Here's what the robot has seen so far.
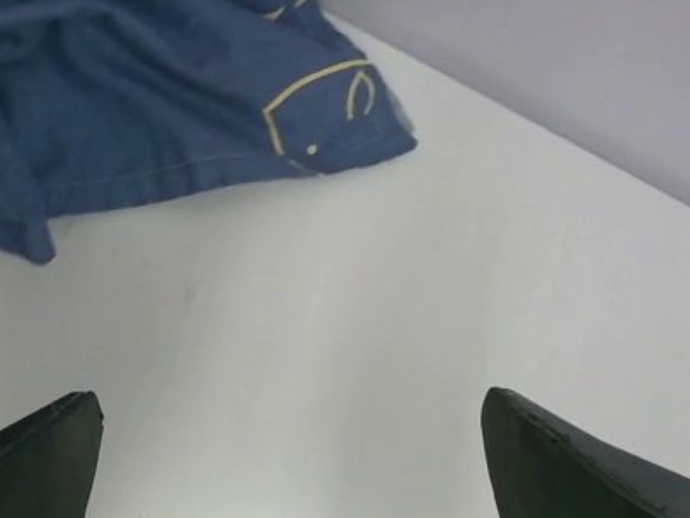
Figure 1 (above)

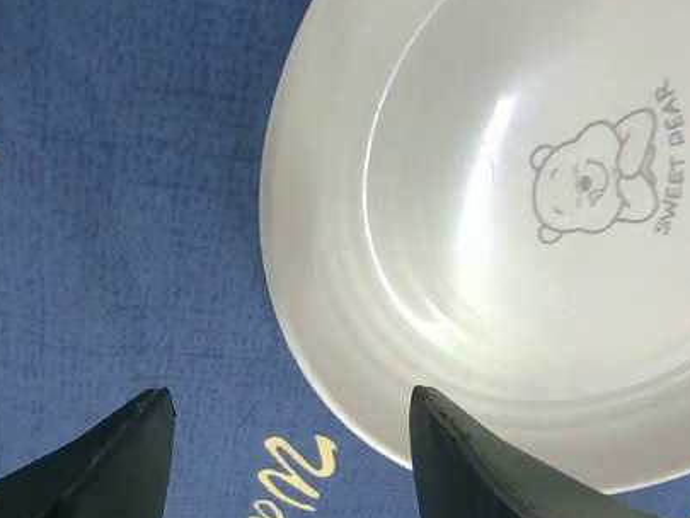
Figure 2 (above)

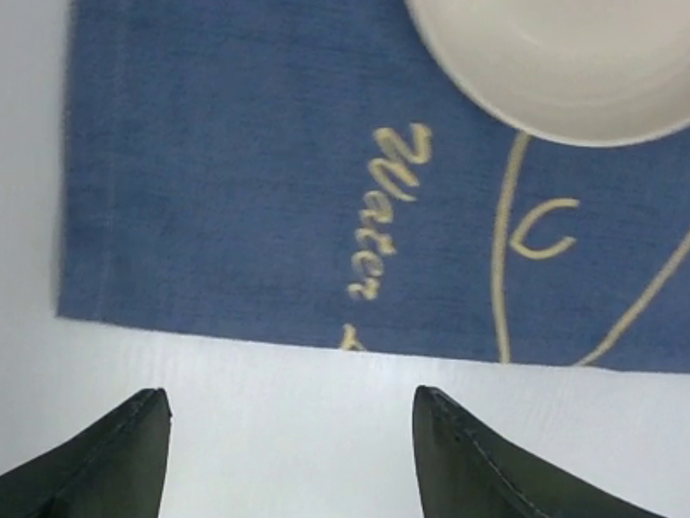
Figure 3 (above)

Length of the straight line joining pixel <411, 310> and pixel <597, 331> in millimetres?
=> About 104 millimeters.
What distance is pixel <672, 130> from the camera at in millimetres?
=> About 314 millimeters.
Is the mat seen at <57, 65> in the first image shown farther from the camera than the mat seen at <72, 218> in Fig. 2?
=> Yes.
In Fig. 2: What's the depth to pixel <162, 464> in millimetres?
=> About 131 millimeters.
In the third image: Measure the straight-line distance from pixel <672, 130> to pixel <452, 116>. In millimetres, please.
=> About 97 millimeters.
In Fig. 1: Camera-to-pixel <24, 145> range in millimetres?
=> About 406 millimeters.
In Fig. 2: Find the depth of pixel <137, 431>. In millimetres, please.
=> About 111 millimeters.
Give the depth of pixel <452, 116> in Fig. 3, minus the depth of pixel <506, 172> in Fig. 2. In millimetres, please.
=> 127 millimeters.
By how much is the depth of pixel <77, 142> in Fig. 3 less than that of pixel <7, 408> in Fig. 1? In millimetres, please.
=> 92 millimeters.
